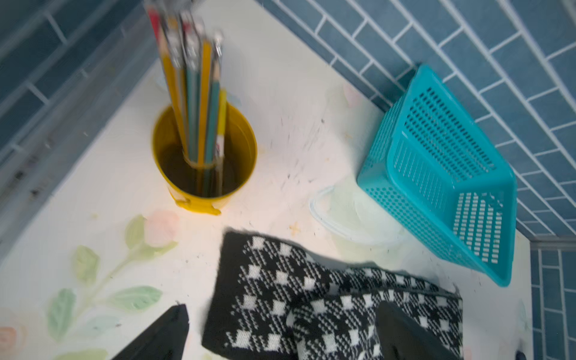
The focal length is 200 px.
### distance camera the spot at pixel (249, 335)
About 0.281 m

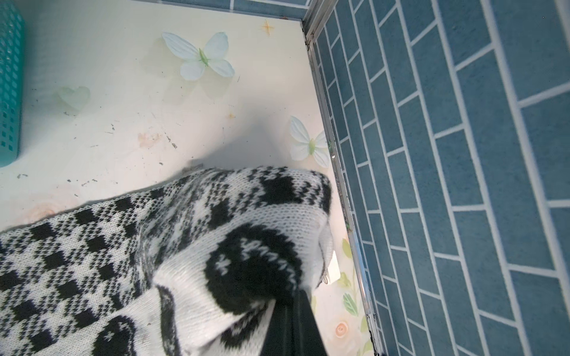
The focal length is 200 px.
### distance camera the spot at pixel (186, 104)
About 0.338 m

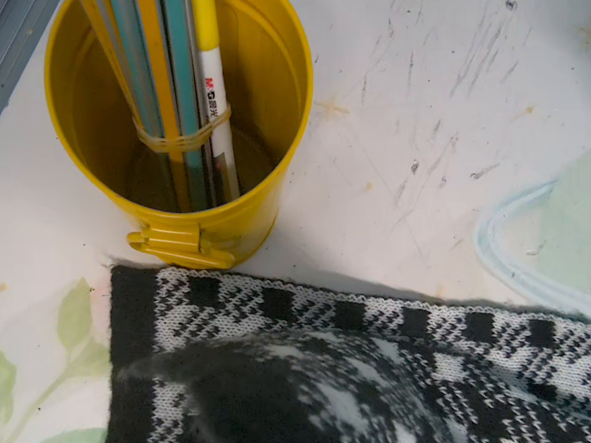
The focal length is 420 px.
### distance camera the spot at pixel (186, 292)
About 0.242 m

